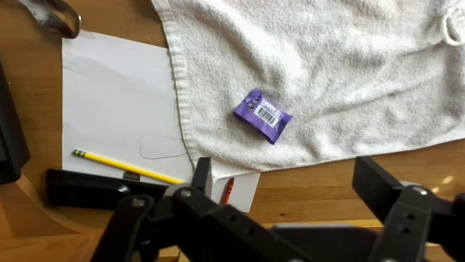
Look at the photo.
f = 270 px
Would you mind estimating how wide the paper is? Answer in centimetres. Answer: 14.9
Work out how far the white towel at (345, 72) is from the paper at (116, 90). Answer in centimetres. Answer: 30.0
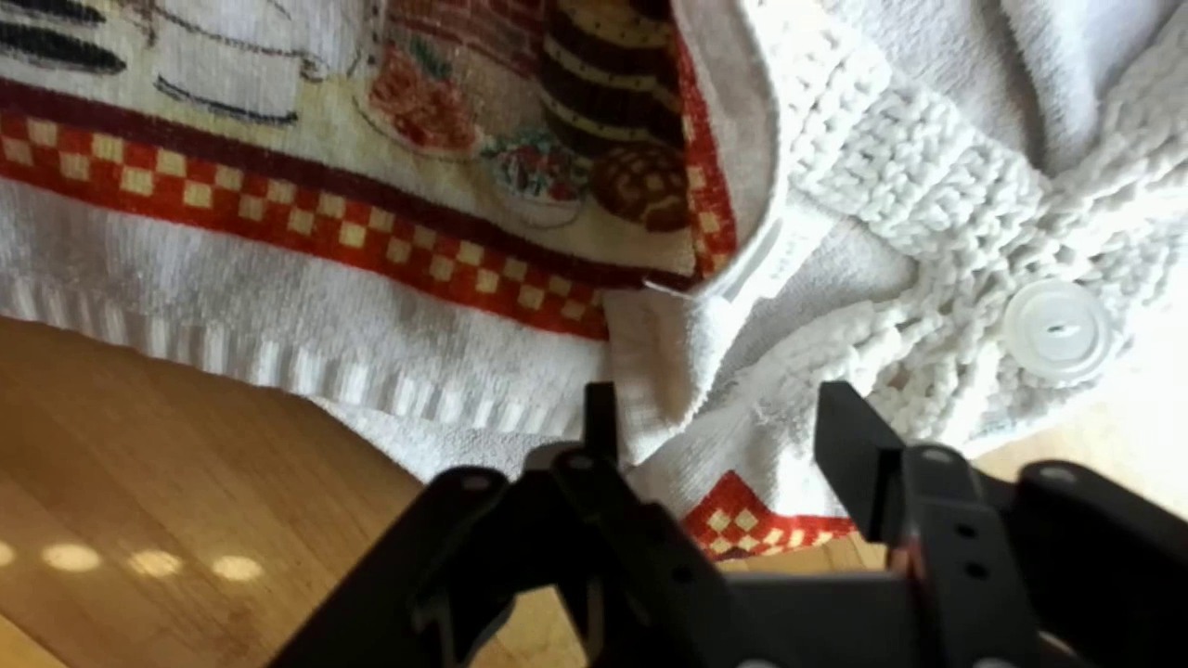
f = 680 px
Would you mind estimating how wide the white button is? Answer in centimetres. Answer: 3.8
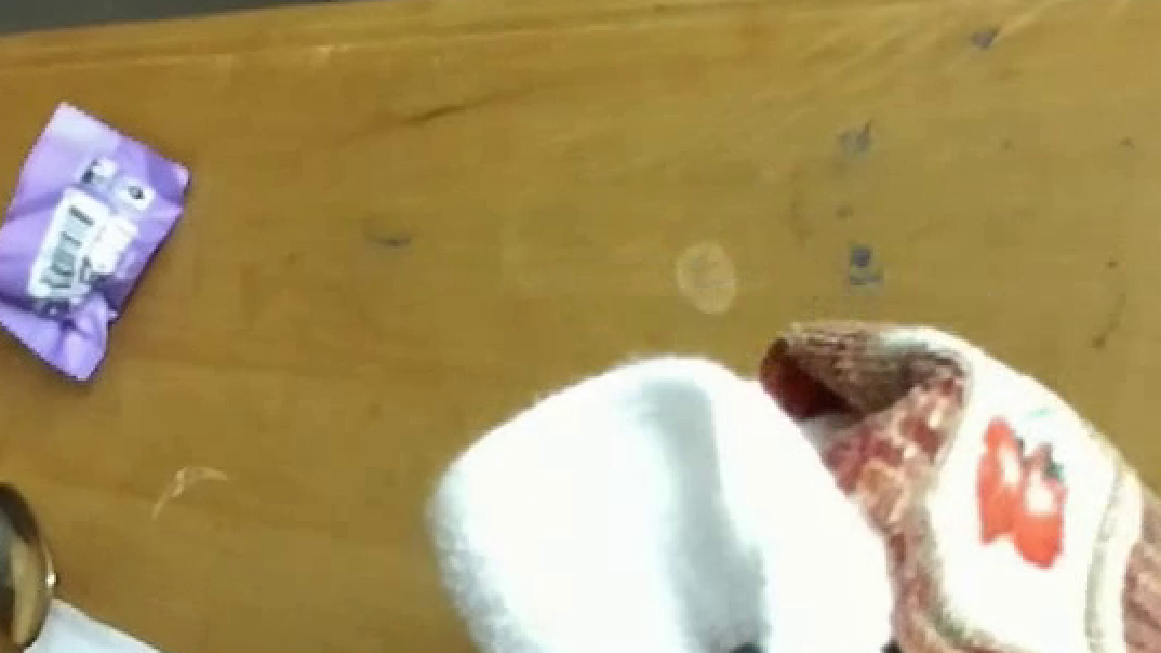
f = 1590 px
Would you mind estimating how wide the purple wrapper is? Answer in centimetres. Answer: 4.2
